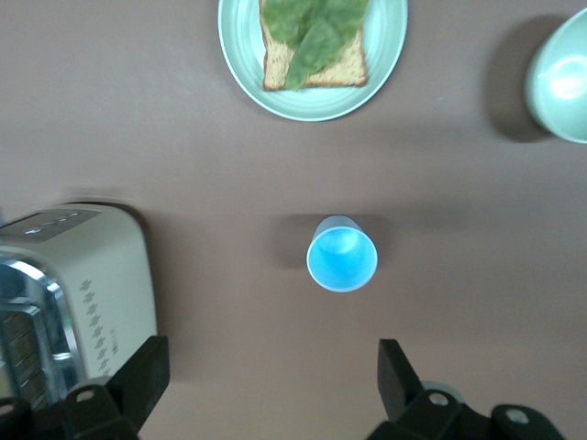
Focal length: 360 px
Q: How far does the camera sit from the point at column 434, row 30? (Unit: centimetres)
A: 39.3 cm
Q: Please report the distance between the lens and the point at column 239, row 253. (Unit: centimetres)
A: 48.5 cm
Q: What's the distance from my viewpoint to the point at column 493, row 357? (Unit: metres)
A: 0.516 m
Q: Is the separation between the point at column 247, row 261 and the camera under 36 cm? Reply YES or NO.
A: NO
